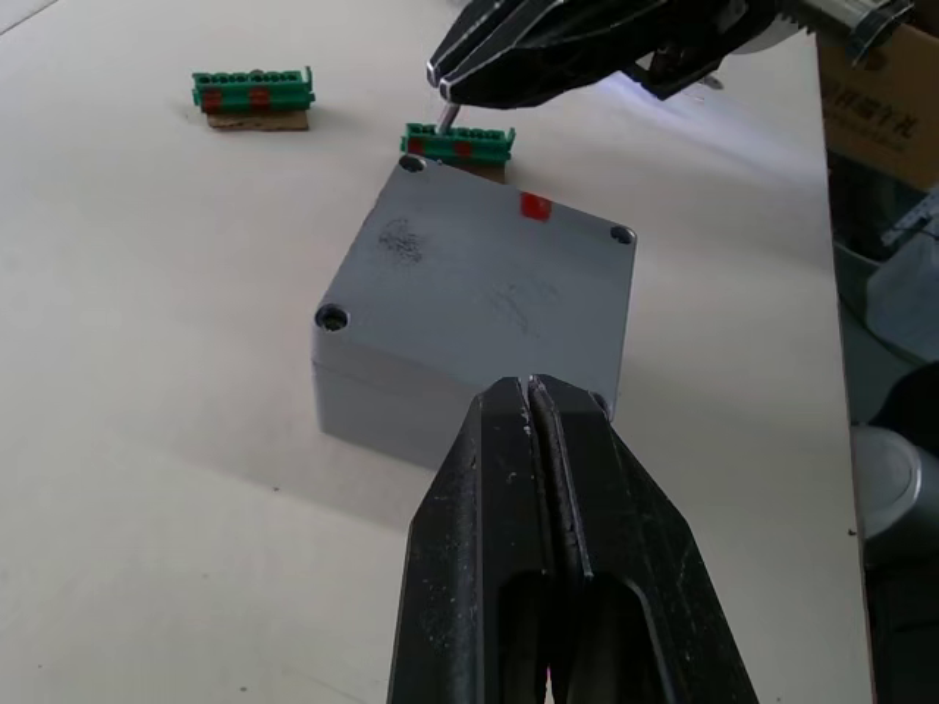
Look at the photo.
The estimated width of the lid is 7.6 centimeters.
